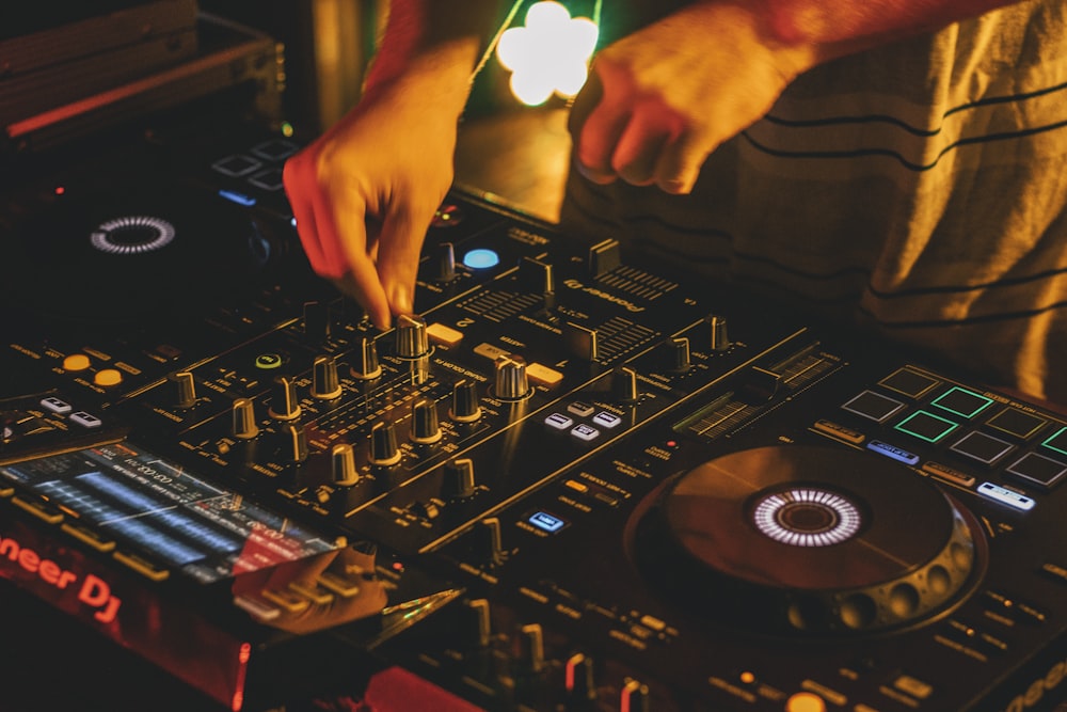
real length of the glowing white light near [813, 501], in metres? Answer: Roughly 0.047 m.
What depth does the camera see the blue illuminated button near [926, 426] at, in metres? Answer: Roughly 1.074 m.
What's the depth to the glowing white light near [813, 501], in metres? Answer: It's 0.984 m away.
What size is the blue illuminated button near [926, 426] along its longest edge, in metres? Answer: around 0.027 m
